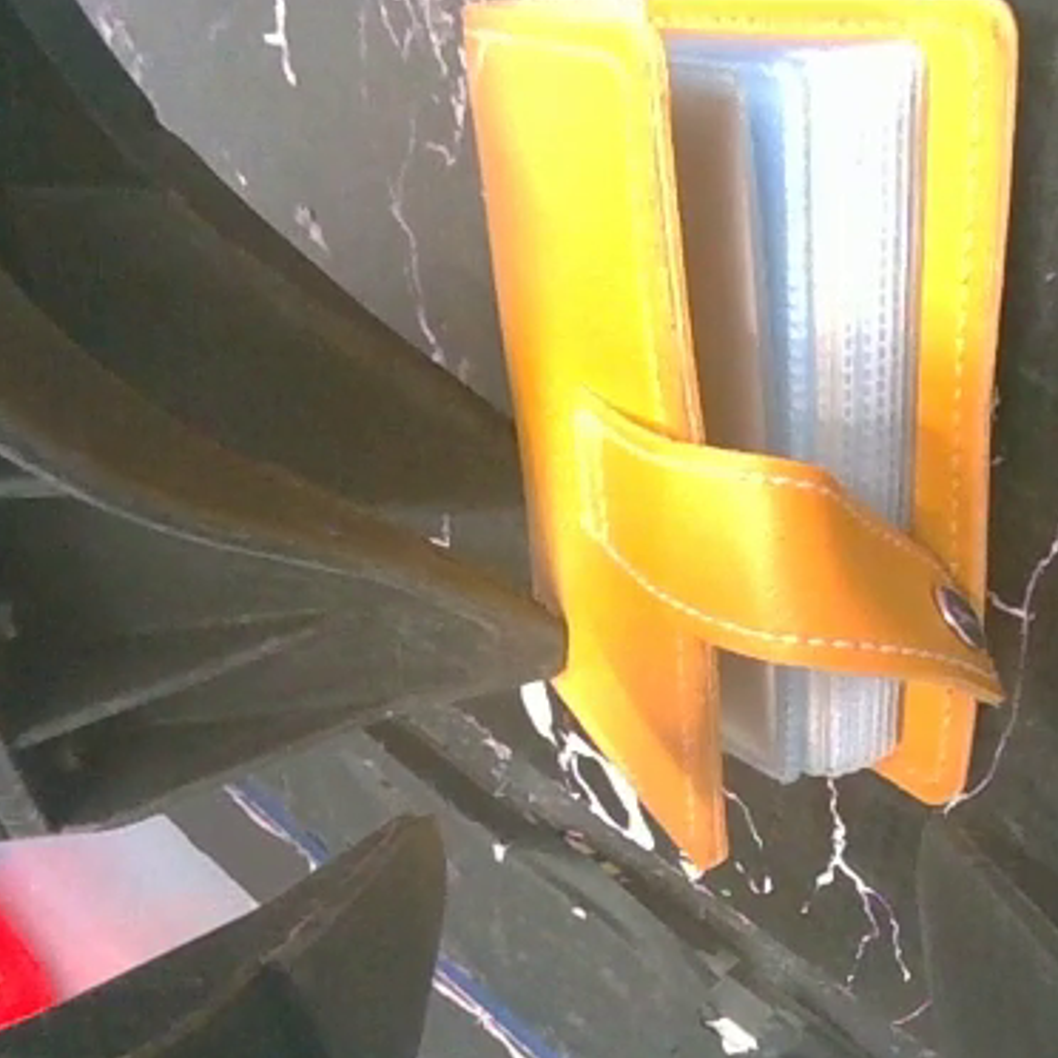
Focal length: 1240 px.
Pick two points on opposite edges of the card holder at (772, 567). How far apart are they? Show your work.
Physical span ≈ 6.1 cm
Opposite edges: (521, 430), (988, 430)
Span in pixels = 988 - 521 = 467 px
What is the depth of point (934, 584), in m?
0.146
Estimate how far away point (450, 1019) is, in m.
0.355
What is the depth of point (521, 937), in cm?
31.0
